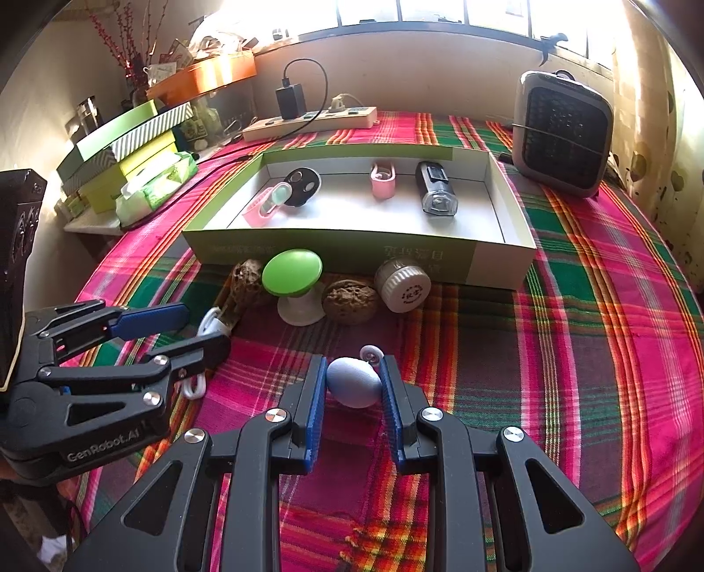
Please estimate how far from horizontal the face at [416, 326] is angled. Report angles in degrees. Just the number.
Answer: 0
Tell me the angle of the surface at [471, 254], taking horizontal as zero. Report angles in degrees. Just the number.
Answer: 89
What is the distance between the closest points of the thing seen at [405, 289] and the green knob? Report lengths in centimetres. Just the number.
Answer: 3.1
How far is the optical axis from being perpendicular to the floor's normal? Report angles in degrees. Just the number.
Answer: 48
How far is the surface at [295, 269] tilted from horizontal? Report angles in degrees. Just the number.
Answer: 2
